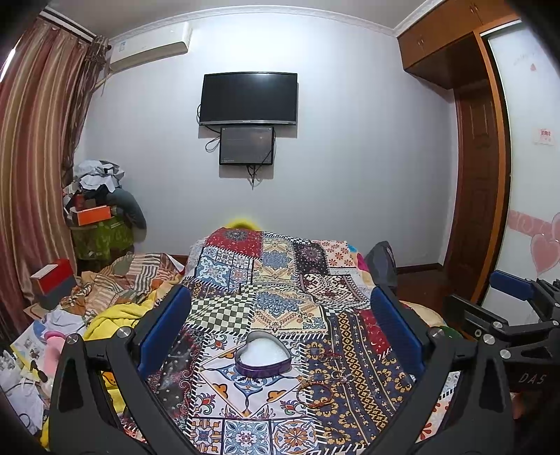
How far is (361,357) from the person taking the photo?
36.5 cm

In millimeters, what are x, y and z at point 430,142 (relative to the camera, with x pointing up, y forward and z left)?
(808, 1606, -1449)

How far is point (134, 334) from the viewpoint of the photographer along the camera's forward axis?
2.53 inches

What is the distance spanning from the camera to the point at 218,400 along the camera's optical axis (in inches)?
9.72

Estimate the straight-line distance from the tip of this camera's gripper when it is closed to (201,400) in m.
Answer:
0.307

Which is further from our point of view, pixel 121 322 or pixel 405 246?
pixel 405 246

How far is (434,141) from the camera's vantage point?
1.607m

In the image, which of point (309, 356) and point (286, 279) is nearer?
point (309, 356)

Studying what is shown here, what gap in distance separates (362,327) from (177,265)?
3.151ft

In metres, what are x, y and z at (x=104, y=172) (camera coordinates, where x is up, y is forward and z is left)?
(0.413, 1.207, 1.366)

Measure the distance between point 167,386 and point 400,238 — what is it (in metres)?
2.071

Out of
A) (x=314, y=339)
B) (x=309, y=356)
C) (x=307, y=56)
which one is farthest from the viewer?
(x=307, y=56)

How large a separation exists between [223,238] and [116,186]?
1.193 meters

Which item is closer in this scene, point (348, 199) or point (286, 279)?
point (286, 279)

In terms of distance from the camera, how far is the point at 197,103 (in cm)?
142.0

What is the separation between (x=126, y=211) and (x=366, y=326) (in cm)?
175.7

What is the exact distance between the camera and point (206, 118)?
1395 mm

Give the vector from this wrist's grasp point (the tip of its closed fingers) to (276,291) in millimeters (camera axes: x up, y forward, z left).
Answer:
(-161, 489, 13)

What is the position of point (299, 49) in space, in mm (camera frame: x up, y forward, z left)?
(1471, 1349, -156)

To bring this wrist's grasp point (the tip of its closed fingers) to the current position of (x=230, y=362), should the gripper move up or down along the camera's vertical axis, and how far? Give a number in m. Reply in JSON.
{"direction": "down", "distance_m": 0.224}

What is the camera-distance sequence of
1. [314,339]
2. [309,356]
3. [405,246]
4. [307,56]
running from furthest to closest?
[405,246] → [307,56] → [314,339] → [309,356]

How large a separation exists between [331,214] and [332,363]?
4.739 ft

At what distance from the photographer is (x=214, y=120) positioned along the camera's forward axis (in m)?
1.402

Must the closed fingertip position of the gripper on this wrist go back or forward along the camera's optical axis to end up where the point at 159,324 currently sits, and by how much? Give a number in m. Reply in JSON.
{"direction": "back", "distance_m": 0.055}

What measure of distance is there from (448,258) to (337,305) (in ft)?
6.565

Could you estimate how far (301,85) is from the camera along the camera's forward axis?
1442 mm

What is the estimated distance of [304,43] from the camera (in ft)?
4.380
